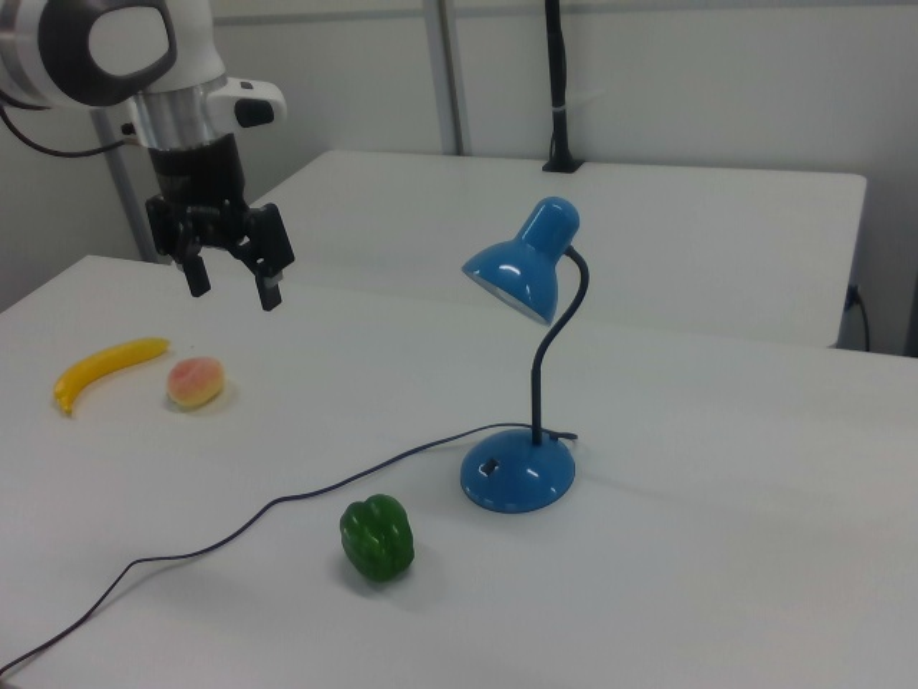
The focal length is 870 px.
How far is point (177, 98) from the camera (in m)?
0.715
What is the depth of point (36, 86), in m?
0.635
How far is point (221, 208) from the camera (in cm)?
78.8
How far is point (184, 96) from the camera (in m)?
0.717
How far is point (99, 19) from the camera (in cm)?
61.8
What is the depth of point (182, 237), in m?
0.825
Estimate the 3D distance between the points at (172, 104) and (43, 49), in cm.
12.2
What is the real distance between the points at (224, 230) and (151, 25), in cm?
19.8
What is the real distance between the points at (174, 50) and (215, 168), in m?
0.109
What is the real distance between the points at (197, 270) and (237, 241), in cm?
8.3
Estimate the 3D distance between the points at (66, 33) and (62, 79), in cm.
3.2
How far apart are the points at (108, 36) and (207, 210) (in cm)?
19.9
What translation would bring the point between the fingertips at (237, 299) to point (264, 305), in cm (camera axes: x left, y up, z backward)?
-3.4, -0.7, 3.3
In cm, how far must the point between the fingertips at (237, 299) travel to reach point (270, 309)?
5.0
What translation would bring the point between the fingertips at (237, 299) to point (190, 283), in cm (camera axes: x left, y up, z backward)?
4.8, 1.6, -0.4
